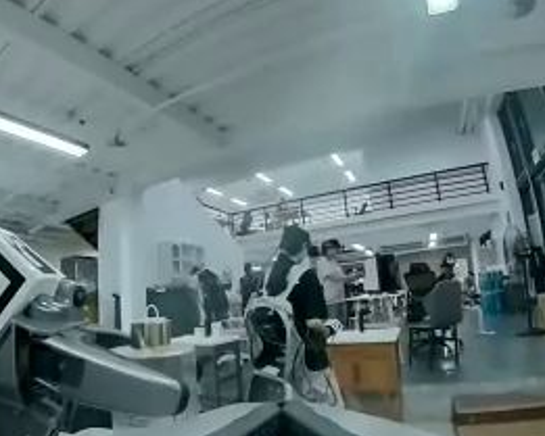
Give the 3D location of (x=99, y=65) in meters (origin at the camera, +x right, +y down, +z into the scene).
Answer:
(-1.250, -1.124, 2.072)

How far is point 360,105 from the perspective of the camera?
2.825 m

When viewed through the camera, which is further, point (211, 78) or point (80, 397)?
point (211, 78)

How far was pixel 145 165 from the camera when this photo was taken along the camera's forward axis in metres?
3.965

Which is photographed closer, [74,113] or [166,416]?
[166,416]

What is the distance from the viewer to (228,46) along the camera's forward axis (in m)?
2.226

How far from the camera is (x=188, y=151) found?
367.5 centimetres

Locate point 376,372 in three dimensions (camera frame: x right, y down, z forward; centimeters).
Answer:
(75.8, 111.2, 205.9)

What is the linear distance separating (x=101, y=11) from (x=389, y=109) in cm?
237.8

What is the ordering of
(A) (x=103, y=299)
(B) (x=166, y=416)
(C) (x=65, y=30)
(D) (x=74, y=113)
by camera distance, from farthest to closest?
(A) (x=103, y=299)
(D) (x=74, y=113)
(C) (x=65, y=30)
(B) (x=166, y=416)

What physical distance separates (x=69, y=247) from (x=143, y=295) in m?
2.204

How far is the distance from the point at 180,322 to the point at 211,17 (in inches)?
129.03

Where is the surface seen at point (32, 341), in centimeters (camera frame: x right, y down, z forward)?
(-15.5, 7.5, 16.7)

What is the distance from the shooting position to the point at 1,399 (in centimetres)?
14.6

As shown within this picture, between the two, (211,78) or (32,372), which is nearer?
(32,372)

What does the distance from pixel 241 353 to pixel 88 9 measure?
3029mm

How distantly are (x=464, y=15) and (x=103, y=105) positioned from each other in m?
3.030

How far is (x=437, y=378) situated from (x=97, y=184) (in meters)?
4.818

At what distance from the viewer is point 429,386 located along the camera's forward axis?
7.077 ft

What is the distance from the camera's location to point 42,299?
18.9 cm

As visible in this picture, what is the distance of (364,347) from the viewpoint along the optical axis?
82.86 inches

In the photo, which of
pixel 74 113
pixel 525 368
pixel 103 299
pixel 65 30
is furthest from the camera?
pixel 103 299

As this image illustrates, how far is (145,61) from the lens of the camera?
89.02 inches
